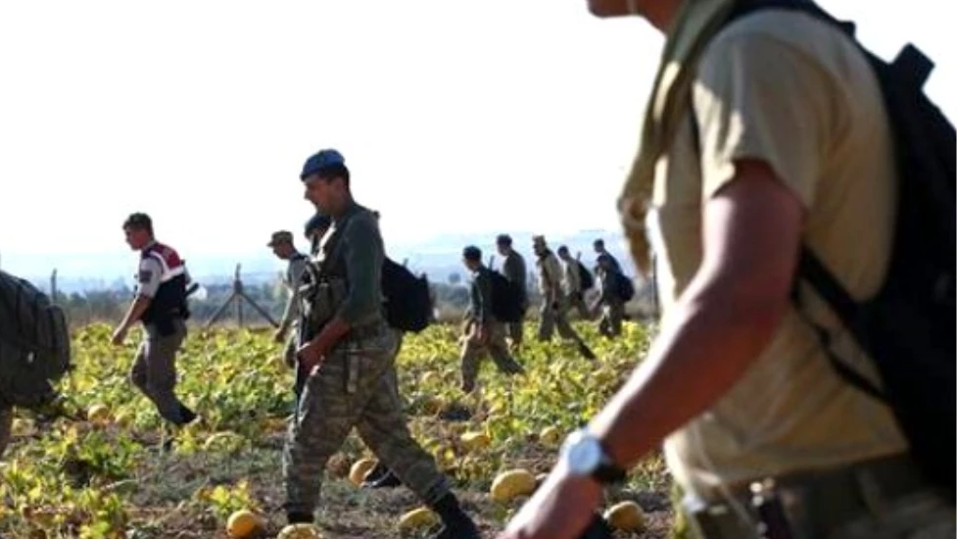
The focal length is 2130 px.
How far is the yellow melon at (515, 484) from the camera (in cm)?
1095.3
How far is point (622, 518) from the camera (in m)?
9.633
